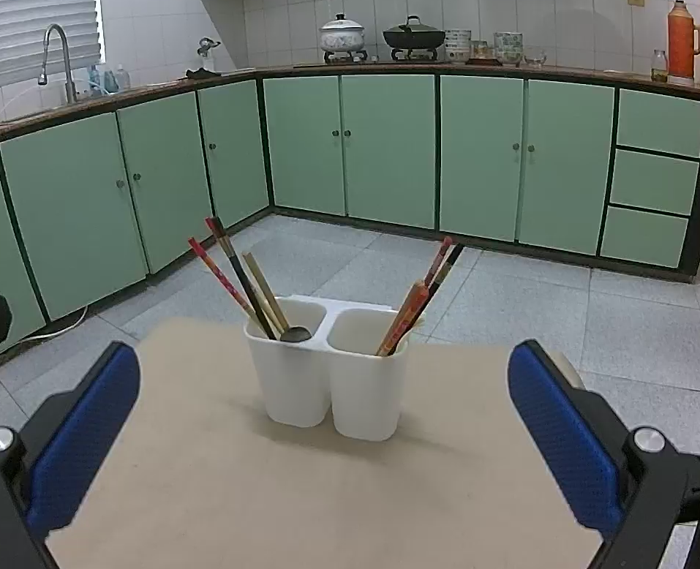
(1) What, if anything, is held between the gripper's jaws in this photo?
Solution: Nothing; the jaws are open
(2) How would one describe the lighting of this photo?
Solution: The scene is evenly lit, with only soft shadows on the table.
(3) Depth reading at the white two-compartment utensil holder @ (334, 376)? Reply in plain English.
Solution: The picture puts the white two-compartment utensil holder @ (334, 376) at a depth of 406 millimetres.
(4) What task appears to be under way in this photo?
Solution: The gripper seems to be handling or sorting chopsticks in a white holder.
